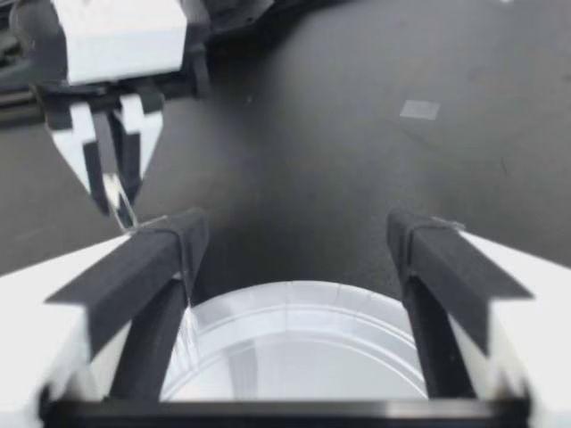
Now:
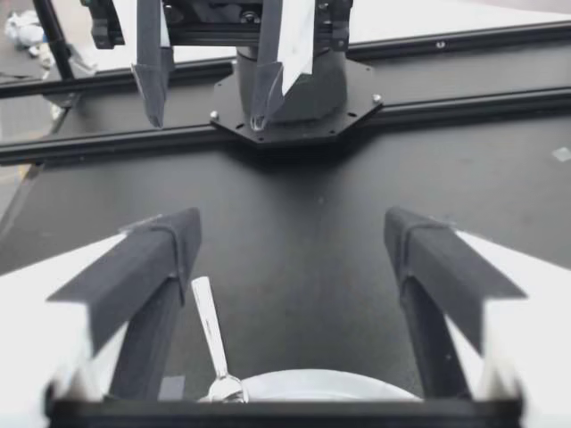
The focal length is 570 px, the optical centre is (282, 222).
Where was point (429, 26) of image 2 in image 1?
out of view
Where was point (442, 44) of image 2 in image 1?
out of view
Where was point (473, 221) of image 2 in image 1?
[418, 89]
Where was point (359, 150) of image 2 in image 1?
[285, 35]
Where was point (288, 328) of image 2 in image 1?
[233, 246]
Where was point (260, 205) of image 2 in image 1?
[186, 118]
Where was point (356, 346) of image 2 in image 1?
[309, 251]
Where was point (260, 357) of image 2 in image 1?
[208, 283]
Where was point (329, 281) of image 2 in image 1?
[271, 186]
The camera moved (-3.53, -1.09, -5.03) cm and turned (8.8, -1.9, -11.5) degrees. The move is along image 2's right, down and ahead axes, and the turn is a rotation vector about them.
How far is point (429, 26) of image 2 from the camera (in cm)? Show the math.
Same point in image 1: out of view, so can't triangulate
Estimated depth ≈ 85.0 cm
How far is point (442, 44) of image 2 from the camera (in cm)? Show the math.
Same point in image 1: out of view, so can't triangulate
Estimated depth ≈ 77.8 cm
